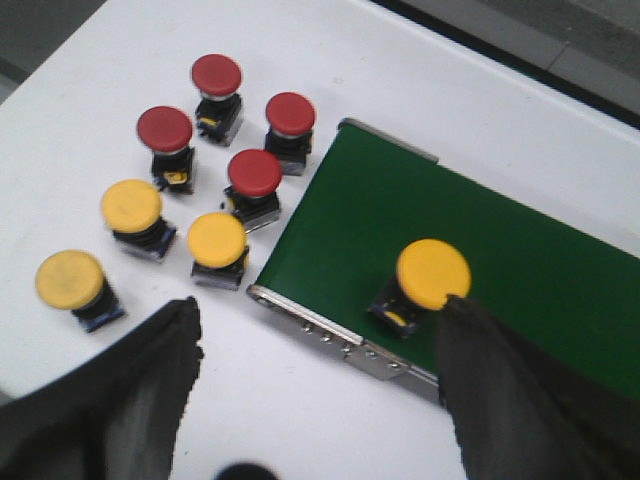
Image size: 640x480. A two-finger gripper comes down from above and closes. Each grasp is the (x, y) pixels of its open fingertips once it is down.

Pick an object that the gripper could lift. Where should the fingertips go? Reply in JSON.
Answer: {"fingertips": [[97, 240], [180, 205]]}

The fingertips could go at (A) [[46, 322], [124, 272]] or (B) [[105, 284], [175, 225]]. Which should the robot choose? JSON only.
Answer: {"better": "A", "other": "finger_hits_object"}

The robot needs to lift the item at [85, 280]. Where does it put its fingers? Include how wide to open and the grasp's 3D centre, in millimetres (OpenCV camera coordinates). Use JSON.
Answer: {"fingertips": [[44, 326], [119, 258]], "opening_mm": 60, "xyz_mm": [-155, 48, 322]}

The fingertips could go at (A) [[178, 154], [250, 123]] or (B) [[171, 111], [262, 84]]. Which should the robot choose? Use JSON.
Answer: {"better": "B", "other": "slips"}

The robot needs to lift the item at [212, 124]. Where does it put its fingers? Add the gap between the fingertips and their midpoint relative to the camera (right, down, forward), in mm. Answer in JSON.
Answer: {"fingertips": [[181, 100], [255, 98]], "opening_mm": 58, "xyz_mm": [-82, -95, 396]}

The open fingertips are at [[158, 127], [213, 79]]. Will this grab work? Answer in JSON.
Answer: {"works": false, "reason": "finger_hits_object"}

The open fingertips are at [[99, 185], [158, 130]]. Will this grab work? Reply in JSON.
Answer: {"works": false, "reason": "finger_hits_object"}

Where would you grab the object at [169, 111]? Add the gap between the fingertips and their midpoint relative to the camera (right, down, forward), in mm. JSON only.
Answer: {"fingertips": [[128, 158], [210, 142]], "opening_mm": 60, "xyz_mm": [-113, -51, 371]}

